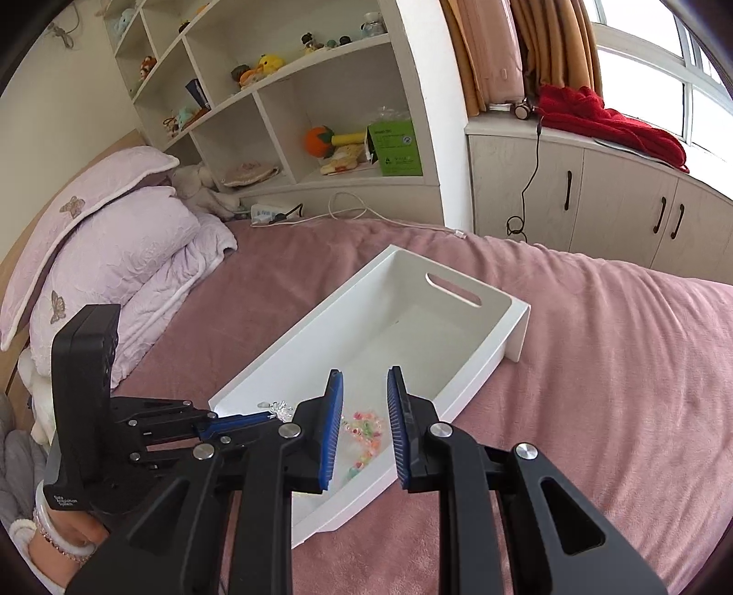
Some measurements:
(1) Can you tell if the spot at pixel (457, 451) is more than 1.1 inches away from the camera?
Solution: yes
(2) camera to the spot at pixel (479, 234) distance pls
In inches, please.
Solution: 35.7 inches
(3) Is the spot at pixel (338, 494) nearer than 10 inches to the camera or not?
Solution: yes
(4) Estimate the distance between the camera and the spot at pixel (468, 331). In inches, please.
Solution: 13.0 inches
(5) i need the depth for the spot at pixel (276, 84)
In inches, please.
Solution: 20.1 inches
